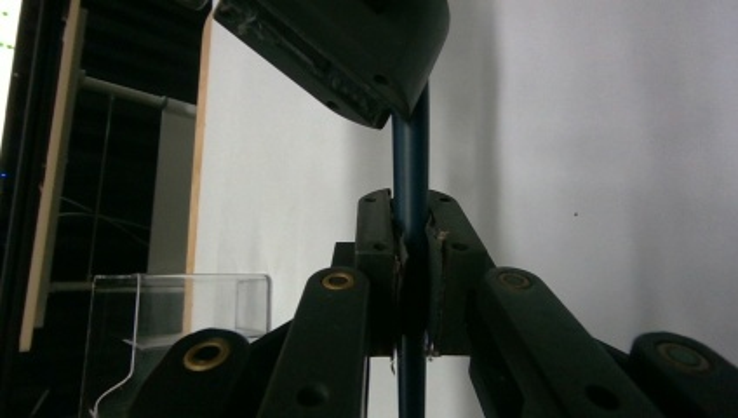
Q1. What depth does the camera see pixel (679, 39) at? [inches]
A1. 4.4 inches

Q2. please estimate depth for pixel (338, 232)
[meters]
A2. 0.222 meters

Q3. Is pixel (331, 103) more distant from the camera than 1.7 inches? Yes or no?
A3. yes

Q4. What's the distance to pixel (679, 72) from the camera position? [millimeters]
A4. 110 millimeters

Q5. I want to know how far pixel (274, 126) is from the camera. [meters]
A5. 0.297 meters

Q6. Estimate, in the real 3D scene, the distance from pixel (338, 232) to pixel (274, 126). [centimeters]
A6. 12.3 centimeters

